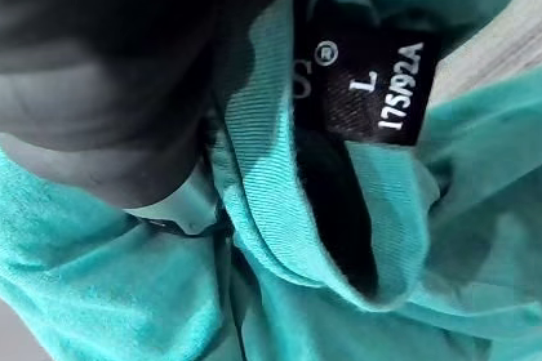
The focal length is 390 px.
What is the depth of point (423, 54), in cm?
7.5
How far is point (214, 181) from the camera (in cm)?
8.2
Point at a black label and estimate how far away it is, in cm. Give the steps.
Location: (363, 81)
Edges: (359, 141), (370, 29)
Apparent span = sqrt((370 - 359)^2 + (141 - 29)^2) = 113 px
Physical span ≈ 2.1 cm
Distance from the camera = focal length * physical span / apparent span = 390 * 2.1 / 113 = 7.2 cm
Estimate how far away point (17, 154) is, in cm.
7.1
